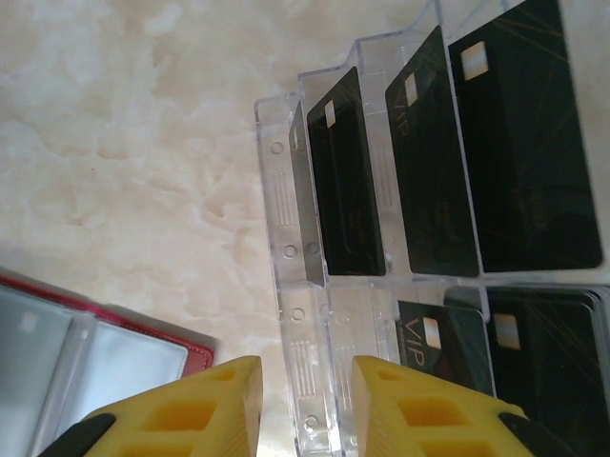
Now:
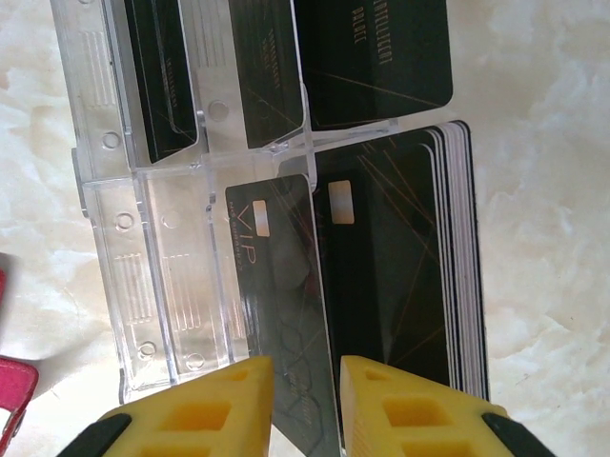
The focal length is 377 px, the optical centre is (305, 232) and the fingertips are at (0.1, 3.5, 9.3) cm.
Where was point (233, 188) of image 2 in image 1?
[403, 303]
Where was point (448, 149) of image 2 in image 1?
[605, 309]
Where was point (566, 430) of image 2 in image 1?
out of view
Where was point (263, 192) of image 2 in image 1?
[436, 313]
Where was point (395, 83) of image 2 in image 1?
[550, 246]
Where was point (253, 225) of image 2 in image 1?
[422, 335]
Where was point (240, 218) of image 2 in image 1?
[408, 327]
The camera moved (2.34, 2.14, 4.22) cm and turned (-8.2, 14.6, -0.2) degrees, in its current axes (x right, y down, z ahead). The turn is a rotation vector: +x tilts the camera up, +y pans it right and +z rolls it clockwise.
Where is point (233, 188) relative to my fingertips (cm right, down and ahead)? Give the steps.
Match in image 1: (403, 303)
Lens distortion: small
Without the rotation = (403, 303) rotated by (8.2, -14.6, 0.2) degrees = (304, 247)
Shift in x = 304 − 233 = 71 px
Pixels from centre = 304 − 305 = -1 px
Depth = (focal length × move right − pixels from centre × move ahead) ÷ shift = (377 × 2.34 − (-1) × 4.22) ÷ 71 = (882.18 − (-4.22)) ÷ 71 = 886.4 ÷ 71 = 12.5 cm
Right of the camera = (x − centre x) × depth ÷ focal length = (233 − 305) × 12.5 ÷ 377 = -2.4 cm
Down from the camera = (y − centre y) × depth ÷ focal length = (188 − 232) × 12.5 ÷ 377 = -1.5 cm
From the fingertips = (right, down, depth) − fingertips = (-2.4, -1.5, 12.5) − (0.1, 3.5, 9.3) = (-2.5, -5.0, 3.2) cm
Would the fingertips close on that exact spot? no
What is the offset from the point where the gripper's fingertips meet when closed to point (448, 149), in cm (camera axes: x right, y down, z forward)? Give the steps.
Match in image 1: (605, 309)
Lens distortion: small
Without the rotation = (605, 309) rotated by (8.2, -14.6, 0.2) degrees = (469, 248)
Shift in y = 248 − 149 = 99 px
Pixels from centre = 248 − 232 = 16 px
Depth = (focal length × move down − pixels from centre × move ahead) ÷ shift = (377 × 2.14 − 16 × 4.22) ÷ 99 = (806.78 − 67.52) ÷ 99 = 739.26 ÷ 99 = 7.5 cm
Right of the camera = (x − centre x) × depth ÷ focal length = (448 − 305) × 7.5 ÷ 377 = 2.8 cm
Down from the camera = (y − centre y) × depth ÷ focal length = (149 − 232) × 7.5 ÷ 377 = -1.7 cm
From the fingertips = (right, down, depth) − fingertips = (2.8, -1.7, 7.5) − (0.1, 3.5, 9.3) = (2.7, -5.2, -1.8) cm
Would the fingertips close on that exact spot? no
